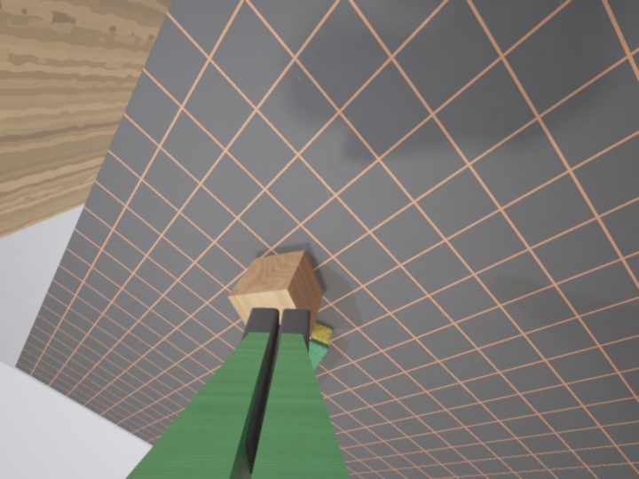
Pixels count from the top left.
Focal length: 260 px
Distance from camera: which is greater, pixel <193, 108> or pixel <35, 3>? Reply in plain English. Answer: The farther one is pixel <35, 3>.
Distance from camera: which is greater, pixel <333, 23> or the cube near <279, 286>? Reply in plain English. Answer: The farther one is the cube near <279, 286>.
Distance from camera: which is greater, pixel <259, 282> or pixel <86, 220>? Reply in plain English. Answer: The farther one is pixel <86, 220>.
